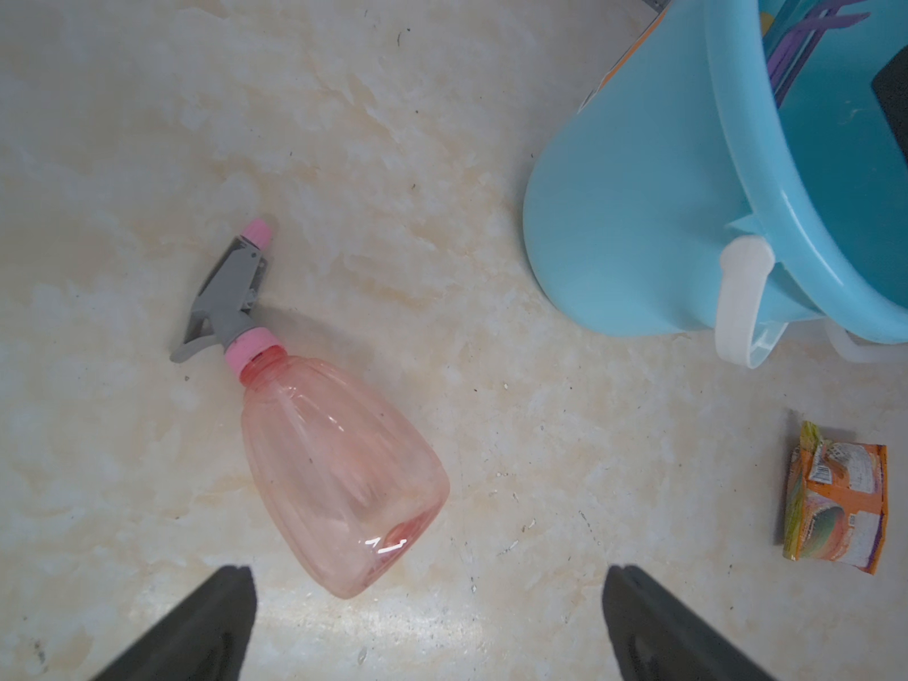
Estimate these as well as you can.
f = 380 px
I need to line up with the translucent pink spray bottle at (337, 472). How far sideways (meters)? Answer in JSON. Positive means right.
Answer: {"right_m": -0.037}
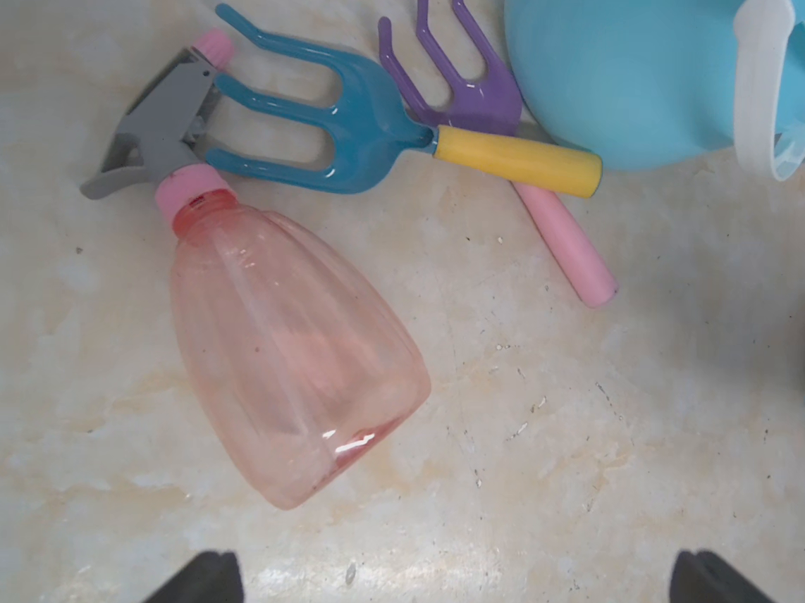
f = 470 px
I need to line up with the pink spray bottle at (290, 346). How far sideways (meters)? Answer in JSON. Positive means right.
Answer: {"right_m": -0.055}
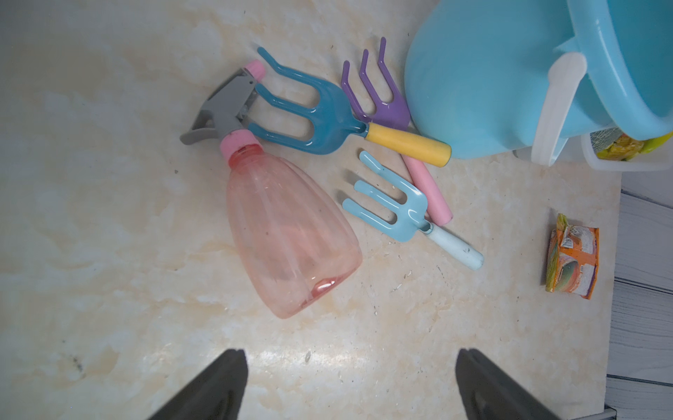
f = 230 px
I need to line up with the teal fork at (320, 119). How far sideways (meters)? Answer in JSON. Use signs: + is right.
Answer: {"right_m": -0.023}
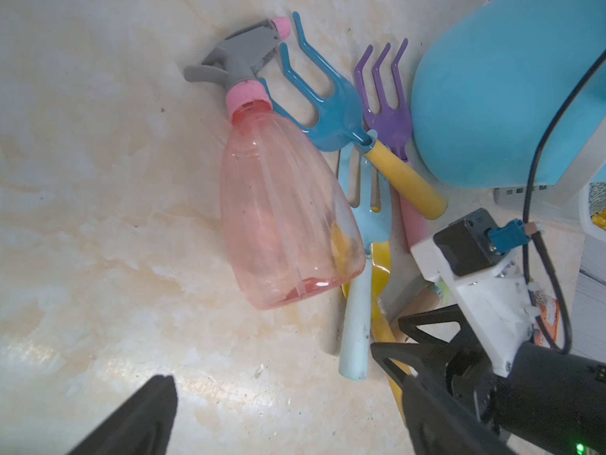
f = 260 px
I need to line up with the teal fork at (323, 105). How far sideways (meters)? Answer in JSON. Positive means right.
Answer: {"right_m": 0.038}
